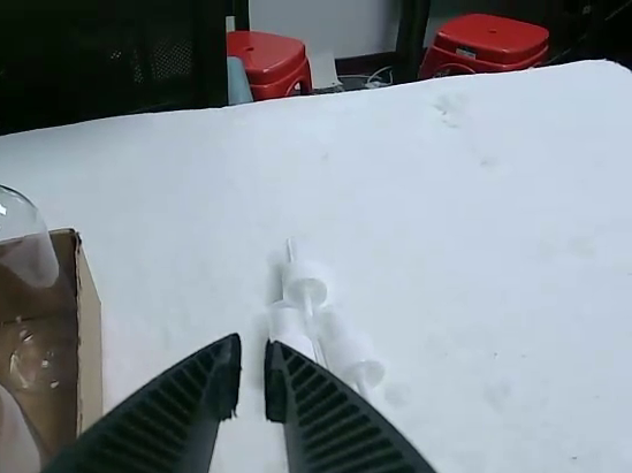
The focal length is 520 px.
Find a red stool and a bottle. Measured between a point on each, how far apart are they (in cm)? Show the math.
Red stool: at (477, 43), depth ≈ 153.5 cm
Bottle: at (6, 284), depth ≈ 20.6 cm
Difference across the image ≈ 98.7 cm
Depth difference = 153.5 - 20.6 = 132.9 cm
Straight-line distance = sqrt(difference across the image^2 + depth difference^2) = sqrt(98.7^2 + 132.9^2) = 165.5 cm
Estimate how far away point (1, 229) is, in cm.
19.4
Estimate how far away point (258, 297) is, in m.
0.29
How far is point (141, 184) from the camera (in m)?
0.38
